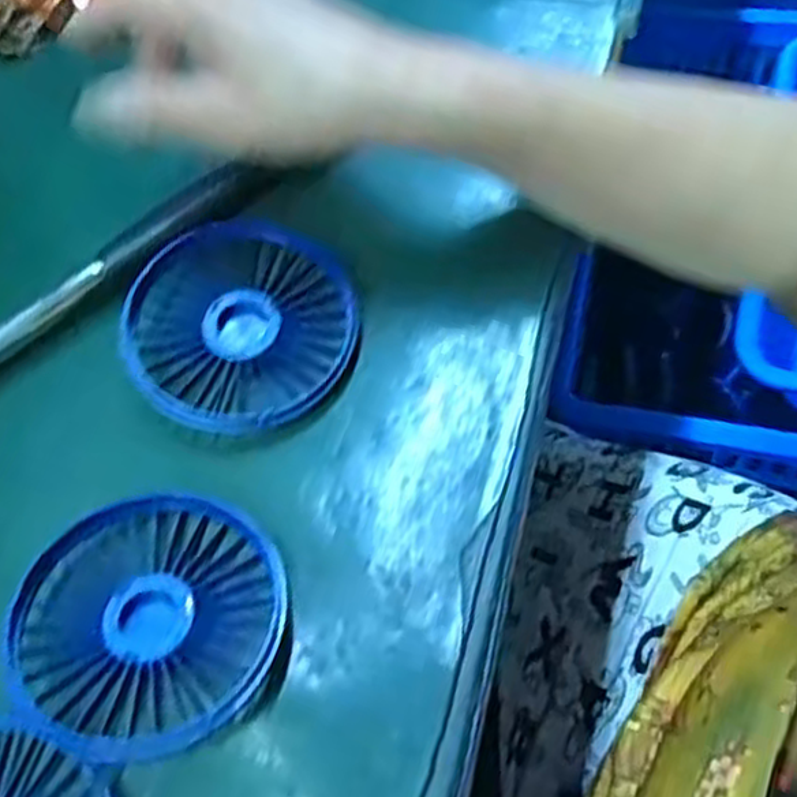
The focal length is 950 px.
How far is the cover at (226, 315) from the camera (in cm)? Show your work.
Edge pixels: (120, 329), (361, 329)
True size ≈ 9.4 cm
Size in the image = 361 − 120 = 241 px
Depth = focal length × true size / size in the image = 950 × 9.4 / 241 = 37.1 cm
